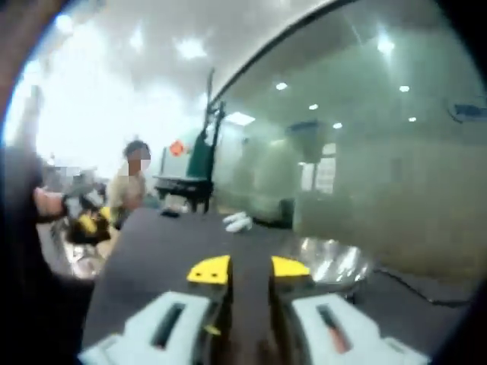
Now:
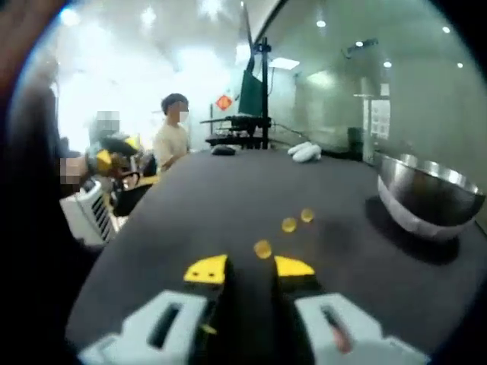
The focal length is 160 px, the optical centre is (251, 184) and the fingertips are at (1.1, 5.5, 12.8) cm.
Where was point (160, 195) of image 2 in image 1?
[126, 247]
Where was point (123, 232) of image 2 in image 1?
[103, 270]
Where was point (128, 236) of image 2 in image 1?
[107, 275]
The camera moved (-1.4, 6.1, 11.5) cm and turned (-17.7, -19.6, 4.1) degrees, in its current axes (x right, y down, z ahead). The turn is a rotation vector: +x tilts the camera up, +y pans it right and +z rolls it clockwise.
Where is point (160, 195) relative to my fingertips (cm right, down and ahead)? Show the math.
Same point in image 1: (126, 247)
Lens distortion: too large to triangulate
Depth by eye ≈ 25.7 cm
Right of the camera ≈ -16.4 cm
Down from the camera ≈ 2.1 cm
Offset = (right, down, depth) - fingertips = (-16.4, 2.1, 25.7) - (1.1, 5.5, 12.8) = (-17.5, -3.4, 12.9) cm
Between the fingers? no
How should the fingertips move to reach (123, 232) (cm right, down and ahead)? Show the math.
Same point in image 1: (103, 270)
Lens distortion: too large to triangulate
Depth by eye ≈ 14.8 cm
Right of the camera ≈ -16.2 cm
Down from the camera ≈ 6.1 cm
Offset = (right, down, depth) - fingertips = (-16.2, 6.1, 14.8) - (1.1, 5.5, 12.8) = (-17.3, 0.6, 2.0) cm
Between the fingers? no
